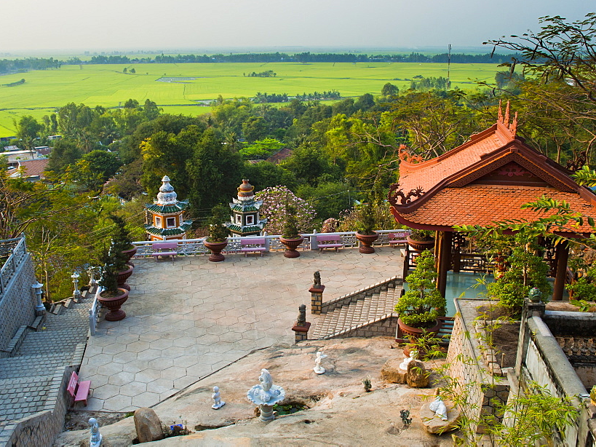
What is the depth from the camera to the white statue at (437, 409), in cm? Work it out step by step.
Opposite edges: (431, 401), (447, 419)
Physical size across the view ≈ 34.4 cm
Apparent size = √((447 − 431)² + (419 − 401)²) = 24 px
Focal length ≈ 550 px
Depth = focal length × physical size ÷ apparent size = 550 × 34.4 ÷ 24 = 788.3 cm
